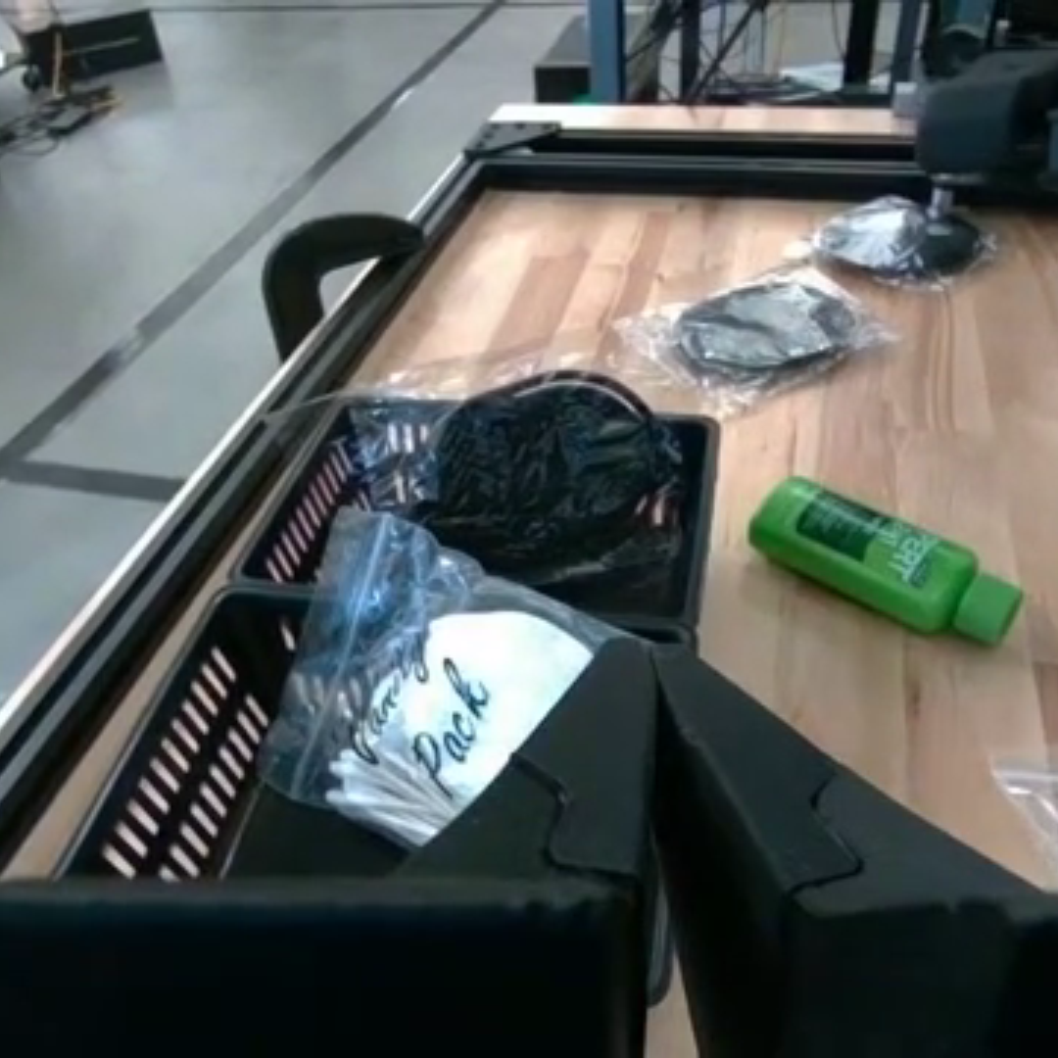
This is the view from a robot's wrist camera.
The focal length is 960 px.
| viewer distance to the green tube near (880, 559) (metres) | 0.354 |
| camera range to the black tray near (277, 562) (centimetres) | 34.9 |
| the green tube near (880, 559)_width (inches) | 1.4 |
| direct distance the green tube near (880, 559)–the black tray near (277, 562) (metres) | 0.223 |
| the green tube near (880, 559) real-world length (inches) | 3.9 |
